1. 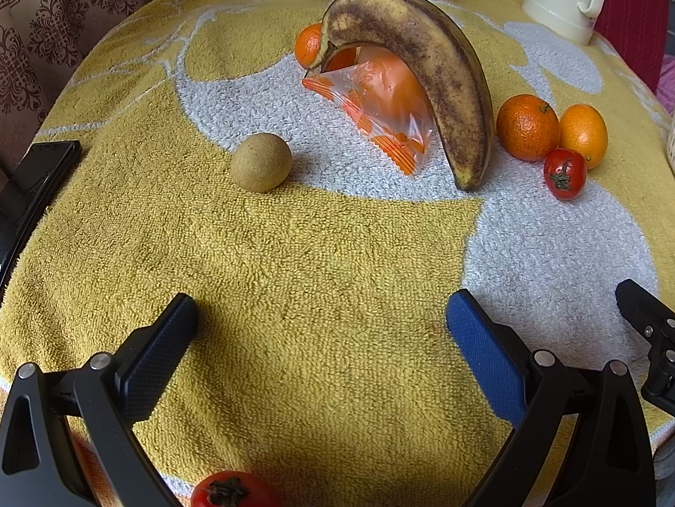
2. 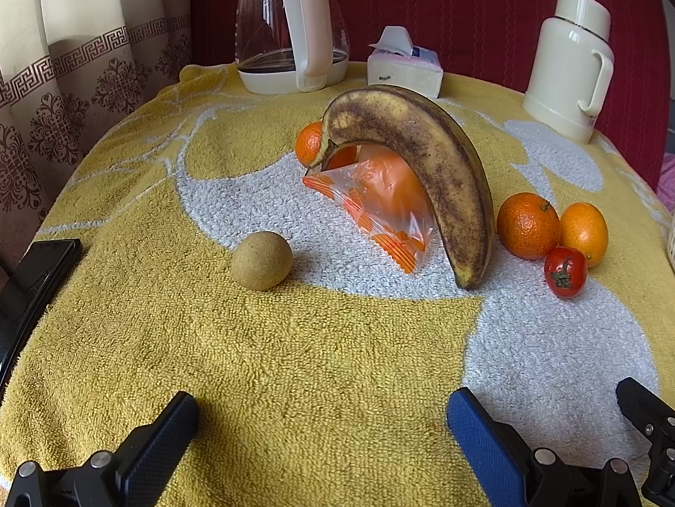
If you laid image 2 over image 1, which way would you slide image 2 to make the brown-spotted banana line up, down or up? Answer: up
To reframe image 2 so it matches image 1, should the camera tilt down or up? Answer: down
